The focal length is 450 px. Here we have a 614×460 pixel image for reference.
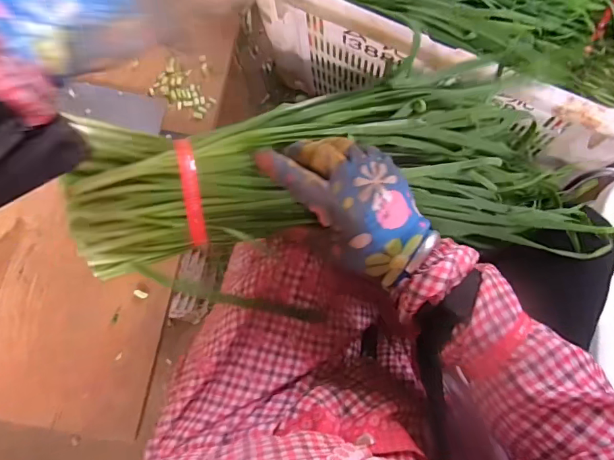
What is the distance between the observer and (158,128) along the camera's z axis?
0.605 metres

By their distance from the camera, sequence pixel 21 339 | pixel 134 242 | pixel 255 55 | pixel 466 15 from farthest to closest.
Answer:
1. pixel 255 55
2. pixel 466 15
3. pixel 21 339
4. pixel 134 242

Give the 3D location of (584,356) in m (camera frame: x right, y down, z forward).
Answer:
(0.204, 0.093, 0.325)

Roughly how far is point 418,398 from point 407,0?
0.603 metres

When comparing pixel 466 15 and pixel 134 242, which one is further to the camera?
pixel 466 15

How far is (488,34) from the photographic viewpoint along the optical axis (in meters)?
0.674

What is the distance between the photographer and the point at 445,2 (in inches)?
27.62

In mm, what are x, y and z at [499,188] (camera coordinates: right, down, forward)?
(182, -39, 422)

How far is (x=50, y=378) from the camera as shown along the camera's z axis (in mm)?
544

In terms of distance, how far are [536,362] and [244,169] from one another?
0.262 meters

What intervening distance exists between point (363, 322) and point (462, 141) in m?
0.211

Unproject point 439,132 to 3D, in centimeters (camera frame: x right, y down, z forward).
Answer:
(12.8, -9.4, 43.2)

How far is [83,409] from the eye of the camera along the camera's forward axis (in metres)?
0.534

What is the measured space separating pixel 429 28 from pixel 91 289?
61.8 centimetres

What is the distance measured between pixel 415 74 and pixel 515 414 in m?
0.396

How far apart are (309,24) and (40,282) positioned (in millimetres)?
514

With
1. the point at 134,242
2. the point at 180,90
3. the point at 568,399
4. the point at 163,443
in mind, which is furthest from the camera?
the point at 180,90

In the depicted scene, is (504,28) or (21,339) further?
(504,28)

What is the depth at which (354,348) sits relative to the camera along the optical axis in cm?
47.8

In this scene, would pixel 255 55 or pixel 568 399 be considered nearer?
pixel 568 399

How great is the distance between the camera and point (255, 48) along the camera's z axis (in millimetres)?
975

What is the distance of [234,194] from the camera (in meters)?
0.353

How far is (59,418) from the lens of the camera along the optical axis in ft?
1.749
